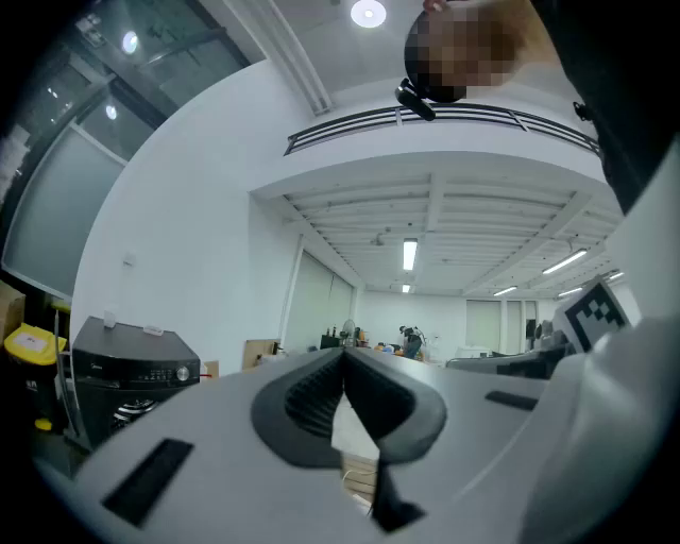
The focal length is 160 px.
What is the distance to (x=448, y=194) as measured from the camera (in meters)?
1.500

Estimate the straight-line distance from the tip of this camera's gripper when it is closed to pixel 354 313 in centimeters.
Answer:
571.5

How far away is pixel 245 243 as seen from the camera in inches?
64.22

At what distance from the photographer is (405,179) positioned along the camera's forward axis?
146.4cm

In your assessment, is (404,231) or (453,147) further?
(404,231)

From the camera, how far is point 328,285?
3.979 meters

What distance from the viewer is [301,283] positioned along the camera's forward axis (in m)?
2.899

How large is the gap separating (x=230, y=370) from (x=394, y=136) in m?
2.744

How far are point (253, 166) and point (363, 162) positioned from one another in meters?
1.352

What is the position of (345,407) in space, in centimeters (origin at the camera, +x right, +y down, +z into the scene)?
(7.1, 210.3, 201.8)

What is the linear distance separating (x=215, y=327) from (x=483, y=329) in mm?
7540

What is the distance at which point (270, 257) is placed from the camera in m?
1.994

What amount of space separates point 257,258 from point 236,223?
0.481 meters

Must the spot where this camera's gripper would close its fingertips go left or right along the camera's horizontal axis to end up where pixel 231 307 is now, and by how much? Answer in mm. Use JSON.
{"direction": "left", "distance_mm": 1158}

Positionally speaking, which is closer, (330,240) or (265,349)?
(265,349)

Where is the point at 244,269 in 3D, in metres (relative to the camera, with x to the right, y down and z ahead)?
(-1.071, -0.010, 1.635)

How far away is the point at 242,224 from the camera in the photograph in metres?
1.566

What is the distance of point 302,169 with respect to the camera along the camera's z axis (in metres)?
1.321

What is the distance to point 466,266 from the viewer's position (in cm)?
312.7

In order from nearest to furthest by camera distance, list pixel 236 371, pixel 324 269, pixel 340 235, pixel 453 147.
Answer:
pixel 453 147
pixel 236 371
pixel 340 235
pixel 324 269

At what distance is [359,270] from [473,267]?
2.991 m

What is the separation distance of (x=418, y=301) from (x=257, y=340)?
554.4 centimetres

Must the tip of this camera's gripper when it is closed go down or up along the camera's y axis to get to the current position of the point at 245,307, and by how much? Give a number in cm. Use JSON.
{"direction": "down", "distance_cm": 37.1}

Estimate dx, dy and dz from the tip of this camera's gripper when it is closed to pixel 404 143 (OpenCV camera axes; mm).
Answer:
(474, -1021, 888)

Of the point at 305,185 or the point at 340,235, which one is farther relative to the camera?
the point at 340,235

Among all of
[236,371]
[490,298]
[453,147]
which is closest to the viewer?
[453,147]

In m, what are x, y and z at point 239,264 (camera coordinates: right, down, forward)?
(-1.093, -0.067, 1.563)
